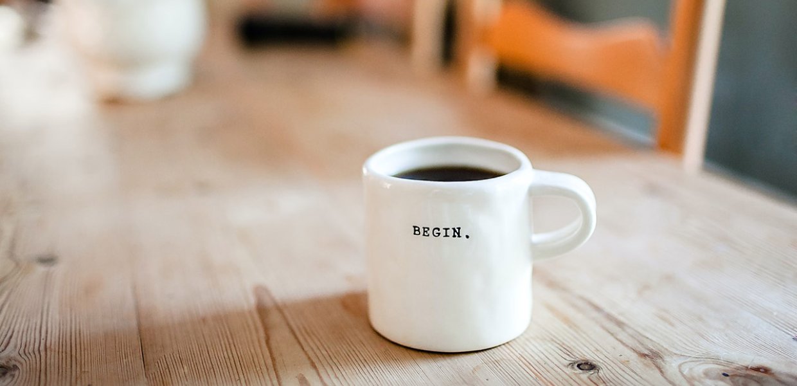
[request] Measure the mug base at (x=442, y=347) for me, longest side.
[reply] 7.8 cm.
[request] i wonder if the mug handle is wider than 2 cm
[reply] Yes.
[request] I'm wondering whether the coffee mug at (x=458, y=240) is less wide than 6 cm.
[reply] No.
[request] Check the length of the mug rim.
[reply] 8.8 cm.
